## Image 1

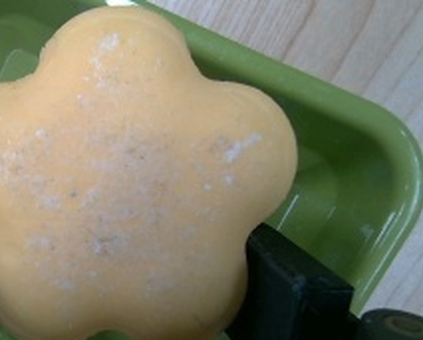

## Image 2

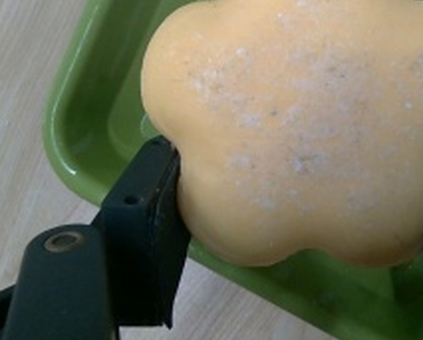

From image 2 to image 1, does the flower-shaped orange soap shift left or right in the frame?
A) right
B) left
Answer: B) left
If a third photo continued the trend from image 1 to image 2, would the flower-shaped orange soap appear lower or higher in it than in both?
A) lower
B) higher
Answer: B) higher
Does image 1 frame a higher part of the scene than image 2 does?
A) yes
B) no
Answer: A) yes
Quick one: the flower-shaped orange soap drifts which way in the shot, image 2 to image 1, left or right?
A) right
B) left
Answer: B) left
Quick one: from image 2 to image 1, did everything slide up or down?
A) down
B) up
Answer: A) down
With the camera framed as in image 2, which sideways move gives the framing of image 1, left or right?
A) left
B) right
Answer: B) right
